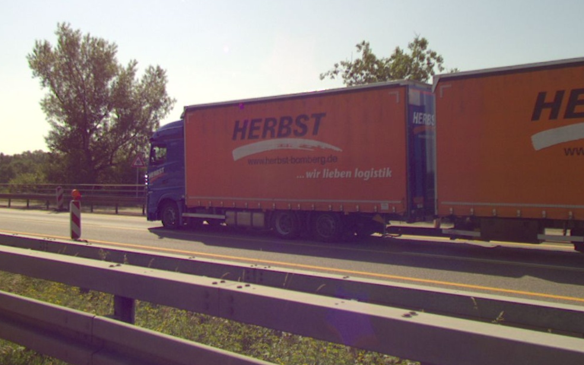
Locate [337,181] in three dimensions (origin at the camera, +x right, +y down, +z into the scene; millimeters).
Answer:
(1174, -33, 15583)

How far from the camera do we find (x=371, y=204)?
1503 centimetres

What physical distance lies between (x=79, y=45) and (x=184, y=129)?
22633 millimetres

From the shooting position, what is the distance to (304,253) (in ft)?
48.2

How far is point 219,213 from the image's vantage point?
18383mm

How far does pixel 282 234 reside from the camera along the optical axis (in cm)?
1686

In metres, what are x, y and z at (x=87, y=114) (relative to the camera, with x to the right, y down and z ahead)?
(-13.28, -4.31, 37.56)

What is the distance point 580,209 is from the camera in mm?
12162

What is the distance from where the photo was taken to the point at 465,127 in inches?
553

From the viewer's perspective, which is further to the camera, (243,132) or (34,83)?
(34,83)

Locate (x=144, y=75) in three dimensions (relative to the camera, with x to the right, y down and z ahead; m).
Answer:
(-10.72, -7.59, 42.14)

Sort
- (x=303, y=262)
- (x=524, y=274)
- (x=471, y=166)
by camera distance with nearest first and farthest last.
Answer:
(x=524, y=274)
(x=303, y=262)
(x=471, y=166)

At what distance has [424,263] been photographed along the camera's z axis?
13098 mm

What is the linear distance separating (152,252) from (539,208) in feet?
29.8

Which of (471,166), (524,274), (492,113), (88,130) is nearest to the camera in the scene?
(524,274)

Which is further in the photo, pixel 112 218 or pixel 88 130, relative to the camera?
pixel 88 130

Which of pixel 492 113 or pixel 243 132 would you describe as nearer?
pixel 492 113

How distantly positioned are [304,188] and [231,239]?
322cm

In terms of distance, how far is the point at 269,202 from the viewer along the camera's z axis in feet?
55.7

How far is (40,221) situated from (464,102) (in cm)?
1996

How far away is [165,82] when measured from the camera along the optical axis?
138 ft

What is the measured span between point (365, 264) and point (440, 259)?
1.82 meters

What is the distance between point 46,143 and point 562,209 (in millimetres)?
33937
